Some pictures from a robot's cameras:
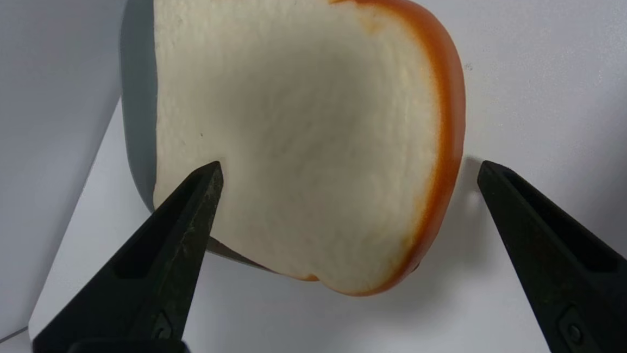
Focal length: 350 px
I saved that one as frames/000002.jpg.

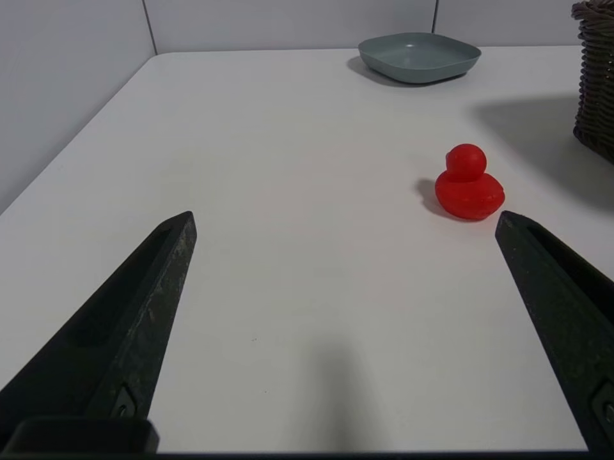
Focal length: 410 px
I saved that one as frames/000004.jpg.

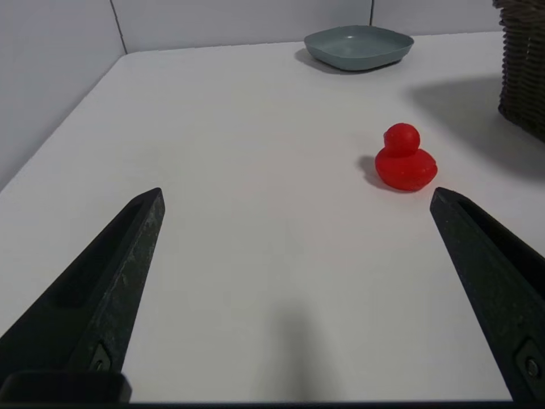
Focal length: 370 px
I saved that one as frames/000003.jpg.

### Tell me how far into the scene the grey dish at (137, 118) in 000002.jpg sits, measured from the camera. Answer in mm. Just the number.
198

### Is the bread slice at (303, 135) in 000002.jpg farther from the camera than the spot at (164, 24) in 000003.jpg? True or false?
False

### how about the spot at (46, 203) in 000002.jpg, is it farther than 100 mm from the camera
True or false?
True

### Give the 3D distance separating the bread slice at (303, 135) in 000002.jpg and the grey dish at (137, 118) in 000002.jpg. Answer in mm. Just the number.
121

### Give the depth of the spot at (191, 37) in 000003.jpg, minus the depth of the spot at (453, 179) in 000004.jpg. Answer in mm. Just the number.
307

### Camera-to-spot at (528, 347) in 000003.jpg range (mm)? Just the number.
76

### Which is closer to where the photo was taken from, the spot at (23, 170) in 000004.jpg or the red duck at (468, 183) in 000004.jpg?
red duck at (468, 183) in 000004.jpg

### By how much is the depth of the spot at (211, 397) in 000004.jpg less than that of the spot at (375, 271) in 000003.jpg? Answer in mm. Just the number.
37

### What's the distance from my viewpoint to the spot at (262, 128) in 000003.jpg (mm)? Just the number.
382

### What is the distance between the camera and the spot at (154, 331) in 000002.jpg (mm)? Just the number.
69

